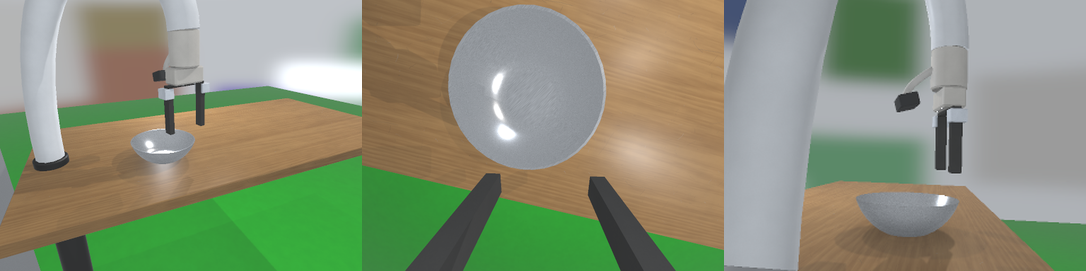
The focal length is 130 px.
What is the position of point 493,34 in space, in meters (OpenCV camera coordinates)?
(-0.056, -0.114, 0.152)

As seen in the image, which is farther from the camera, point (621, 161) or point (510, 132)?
point (621, 161)

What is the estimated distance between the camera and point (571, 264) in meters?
1.460

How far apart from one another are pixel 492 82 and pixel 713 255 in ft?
8.372

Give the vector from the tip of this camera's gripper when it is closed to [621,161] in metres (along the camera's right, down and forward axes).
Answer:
(0.134, -0.001, 0.105)

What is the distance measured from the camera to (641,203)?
25.5cm

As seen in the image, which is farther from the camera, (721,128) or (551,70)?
(721,128)

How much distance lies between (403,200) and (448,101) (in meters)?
1.730

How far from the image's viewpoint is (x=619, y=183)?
24.5cm

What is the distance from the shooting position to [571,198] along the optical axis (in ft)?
0.835

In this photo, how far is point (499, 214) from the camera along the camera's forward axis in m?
1.304

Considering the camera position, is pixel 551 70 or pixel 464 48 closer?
pixel 464 48

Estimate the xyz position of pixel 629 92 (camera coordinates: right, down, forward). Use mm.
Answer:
(132, -66, 204)

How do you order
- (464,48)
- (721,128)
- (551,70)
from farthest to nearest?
(721,128) > (551,70) > (464,48)

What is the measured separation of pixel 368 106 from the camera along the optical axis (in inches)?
8.51

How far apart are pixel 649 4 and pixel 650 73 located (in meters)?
0.085

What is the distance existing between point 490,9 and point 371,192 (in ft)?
6.585

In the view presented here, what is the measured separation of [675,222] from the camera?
0.869 feet

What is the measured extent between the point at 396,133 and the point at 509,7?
0.871ft

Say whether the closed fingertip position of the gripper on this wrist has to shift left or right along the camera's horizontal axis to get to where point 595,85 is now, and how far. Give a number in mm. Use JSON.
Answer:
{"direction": "right", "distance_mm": 60}

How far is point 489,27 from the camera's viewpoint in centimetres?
14.4

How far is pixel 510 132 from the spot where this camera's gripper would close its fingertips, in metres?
0.108

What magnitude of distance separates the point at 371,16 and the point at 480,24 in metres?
0.184

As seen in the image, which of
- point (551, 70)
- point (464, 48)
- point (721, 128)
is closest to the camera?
point (464, 48)

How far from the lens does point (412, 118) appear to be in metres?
0.220

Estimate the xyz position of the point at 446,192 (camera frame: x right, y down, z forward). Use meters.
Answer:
(-0.894, 0.527, 1.249)
